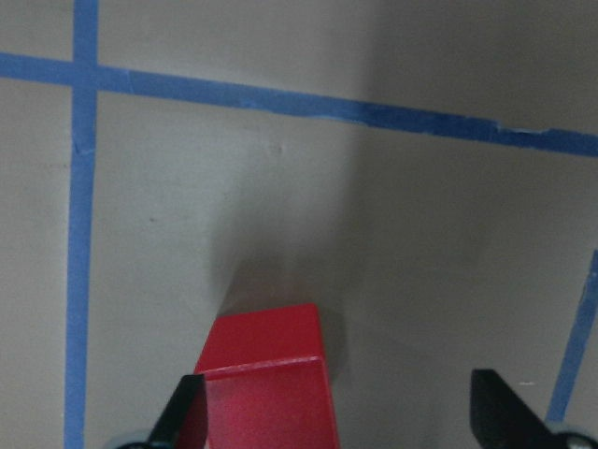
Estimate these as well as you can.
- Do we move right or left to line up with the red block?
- Left.
